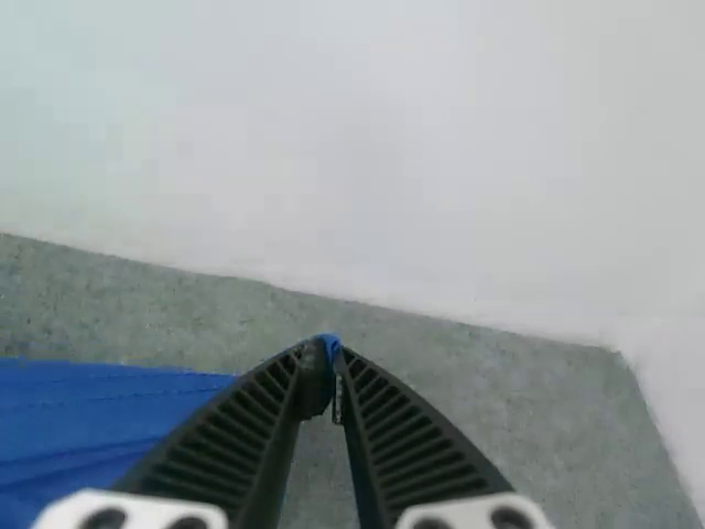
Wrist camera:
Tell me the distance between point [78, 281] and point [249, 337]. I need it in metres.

0.126 m

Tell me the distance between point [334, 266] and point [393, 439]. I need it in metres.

0.343 m

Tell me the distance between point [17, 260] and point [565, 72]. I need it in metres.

0.391 m

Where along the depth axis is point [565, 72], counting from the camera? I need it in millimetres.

317 mm

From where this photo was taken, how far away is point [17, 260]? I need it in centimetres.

34.8 cm

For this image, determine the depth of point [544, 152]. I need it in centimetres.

35.9 cm

